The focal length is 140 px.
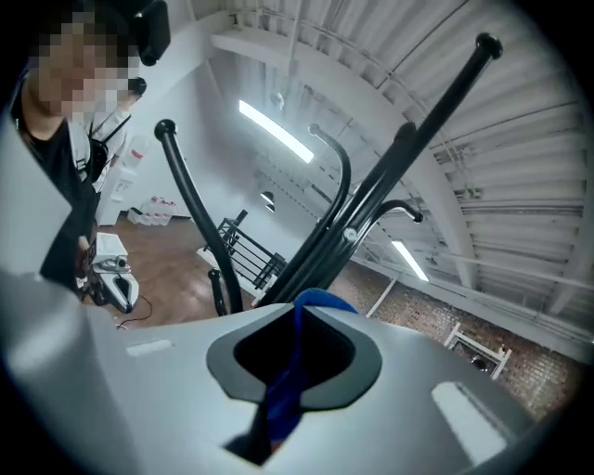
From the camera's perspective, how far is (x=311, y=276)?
0.480 ft

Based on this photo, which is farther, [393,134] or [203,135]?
[203,135]

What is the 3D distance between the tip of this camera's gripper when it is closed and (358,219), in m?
0.11

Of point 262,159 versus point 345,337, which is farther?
point 262,159

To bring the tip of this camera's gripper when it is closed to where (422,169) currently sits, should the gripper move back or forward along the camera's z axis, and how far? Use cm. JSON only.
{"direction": "forward", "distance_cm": 83.3}

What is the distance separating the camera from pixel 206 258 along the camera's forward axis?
2.64m

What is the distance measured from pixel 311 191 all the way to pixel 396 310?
3.64 metres

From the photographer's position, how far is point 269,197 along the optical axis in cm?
406.2

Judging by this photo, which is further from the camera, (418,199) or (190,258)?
(190,258)

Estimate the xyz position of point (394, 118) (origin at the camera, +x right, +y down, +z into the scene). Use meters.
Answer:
(0.828, -1.022, 0.864)

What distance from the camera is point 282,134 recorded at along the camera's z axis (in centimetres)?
141.7

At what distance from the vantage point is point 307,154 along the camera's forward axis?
1501 millimetres

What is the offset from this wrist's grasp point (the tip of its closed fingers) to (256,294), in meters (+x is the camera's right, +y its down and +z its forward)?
(-0.949, 1.259, 2.779)

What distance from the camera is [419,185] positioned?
1063mm

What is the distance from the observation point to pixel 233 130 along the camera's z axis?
268.7 centimetres

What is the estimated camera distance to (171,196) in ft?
7.81

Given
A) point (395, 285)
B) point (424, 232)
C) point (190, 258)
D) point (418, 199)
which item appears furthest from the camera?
point (395, 285)

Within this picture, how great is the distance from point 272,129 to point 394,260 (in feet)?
12.88

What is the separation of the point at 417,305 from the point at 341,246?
3862 millimetres

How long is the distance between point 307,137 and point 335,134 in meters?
0.62

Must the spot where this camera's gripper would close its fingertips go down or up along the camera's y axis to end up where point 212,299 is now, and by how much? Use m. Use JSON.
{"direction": "down", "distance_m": 0.935}

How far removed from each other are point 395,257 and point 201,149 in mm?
5247

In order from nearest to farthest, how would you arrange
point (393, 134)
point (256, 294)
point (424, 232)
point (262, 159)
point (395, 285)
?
point (393, 134)
point (424, 232)
point (256, 294)
point (395, 285)
point (262, 159)

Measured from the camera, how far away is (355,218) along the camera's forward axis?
149 millimetres

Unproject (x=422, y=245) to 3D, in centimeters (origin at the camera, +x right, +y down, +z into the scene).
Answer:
(244.4, 20.2, 226.1)

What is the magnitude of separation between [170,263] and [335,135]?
3132mm

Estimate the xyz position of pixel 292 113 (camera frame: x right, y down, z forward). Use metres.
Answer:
(-0.110, -1.880, 1.760)
